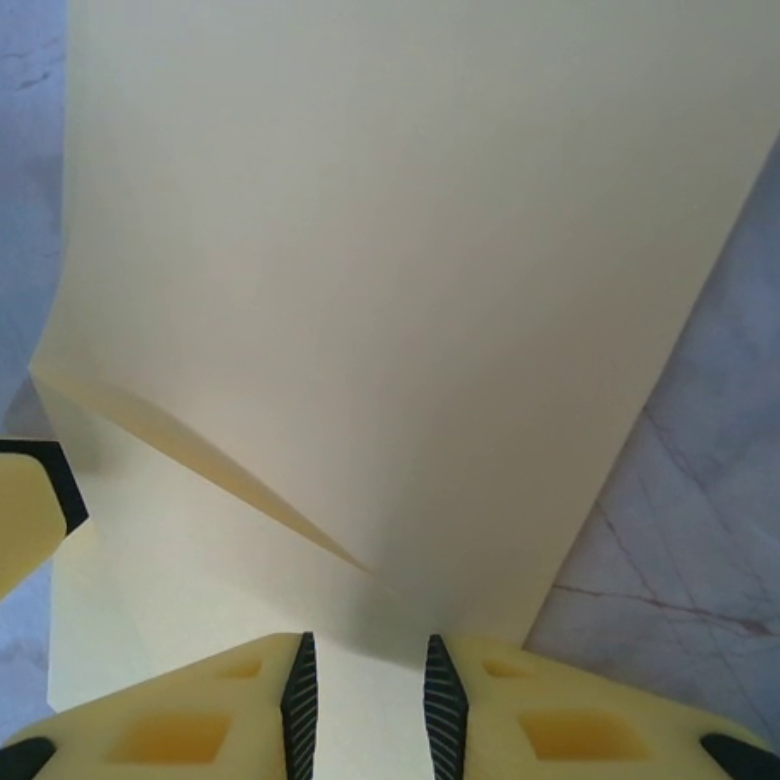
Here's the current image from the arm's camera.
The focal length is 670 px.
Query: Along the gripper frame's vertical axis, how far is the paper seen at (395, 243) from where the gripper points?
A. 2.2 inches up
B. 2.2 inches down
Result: A
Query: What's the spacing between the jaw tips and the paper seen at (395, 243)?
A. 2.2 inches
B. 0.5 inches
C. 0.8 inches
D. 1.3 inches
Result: A
